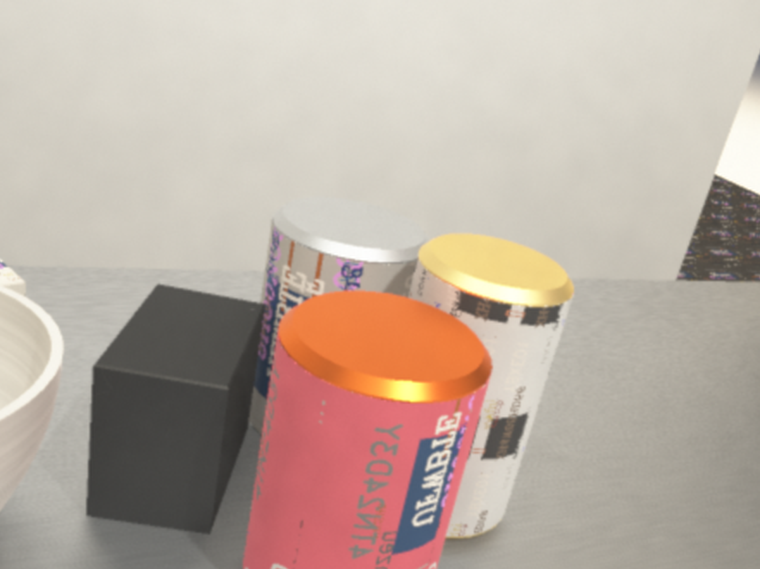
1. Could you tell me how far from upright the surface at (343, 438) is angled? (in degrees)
0
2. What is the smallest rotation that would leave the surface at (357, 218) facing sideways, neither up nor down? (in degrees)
90
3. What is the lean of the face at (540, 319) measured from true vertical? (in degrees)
0
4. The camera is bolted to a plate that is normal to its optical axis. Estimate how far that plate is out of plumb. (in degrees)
22
